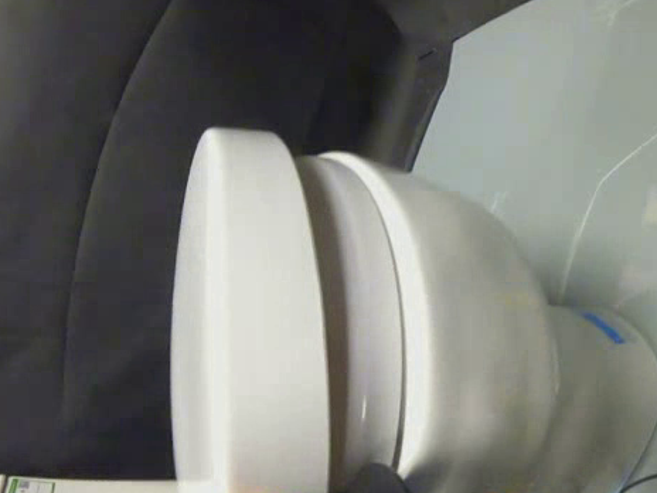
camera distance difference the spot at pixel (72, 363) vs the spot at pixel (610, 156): 31 centimeters
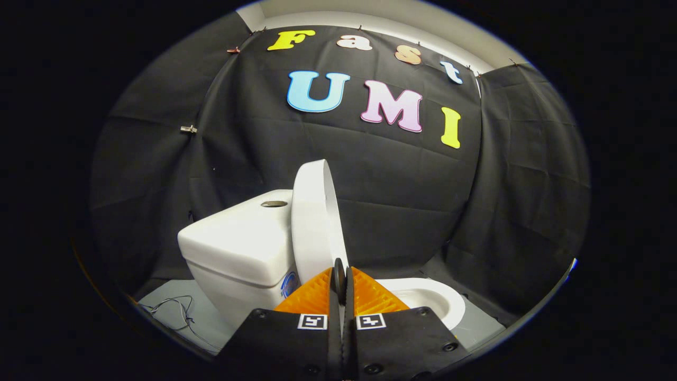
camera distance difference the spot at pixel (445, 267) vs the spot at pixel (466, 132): 16 centimeters
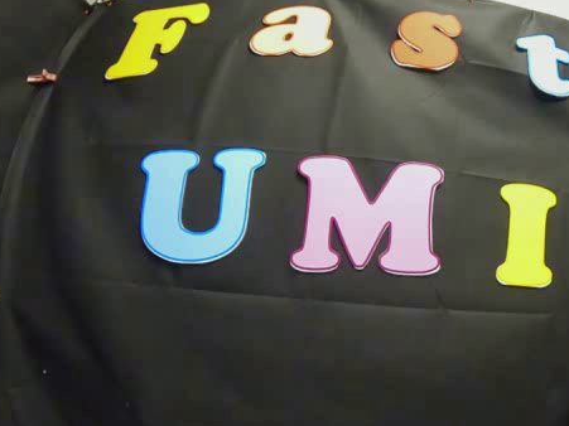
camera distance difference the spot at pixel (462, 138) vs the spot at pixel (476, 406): 19 centimeters
